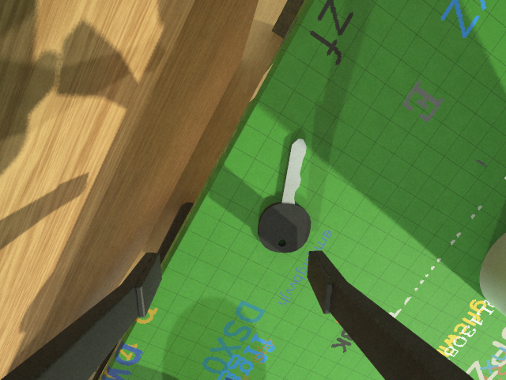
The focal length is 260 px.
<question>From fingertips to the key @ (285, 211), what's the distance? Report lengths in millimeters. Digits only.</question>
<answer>36</answer>
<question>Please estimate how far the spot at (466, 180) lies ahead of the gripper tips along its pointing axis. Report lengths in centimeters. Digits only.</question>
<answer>1.6</answer>
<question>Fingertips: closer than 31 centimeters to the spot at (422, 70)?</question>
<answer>yes</answer>
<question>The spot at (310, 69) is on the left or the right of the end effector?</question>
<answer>right</answer>
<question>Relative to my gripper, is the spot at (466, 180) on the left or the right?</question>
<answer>right</answer>
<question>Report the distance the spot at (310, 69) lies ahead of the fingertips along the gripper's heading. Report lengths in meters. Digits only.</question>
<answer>0.014</answer>
